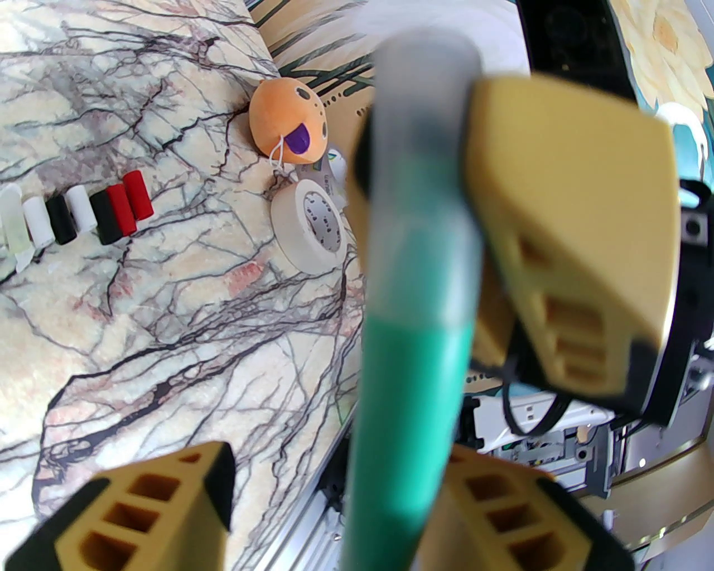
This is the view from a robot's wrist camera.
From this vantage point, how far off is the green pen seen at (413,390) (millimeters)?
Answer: 47 millimeters
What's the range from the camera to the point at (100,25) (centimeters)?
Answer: 25 centimeters
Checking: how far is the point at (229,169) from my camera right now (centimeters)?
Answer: 38 centimeters
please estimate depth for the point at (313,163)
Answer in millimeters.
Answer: 508 millimeters
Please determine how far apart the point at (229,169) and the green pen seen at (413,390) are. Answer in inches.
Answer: 15 inches
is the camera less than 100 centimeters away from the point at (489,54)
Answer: Yes
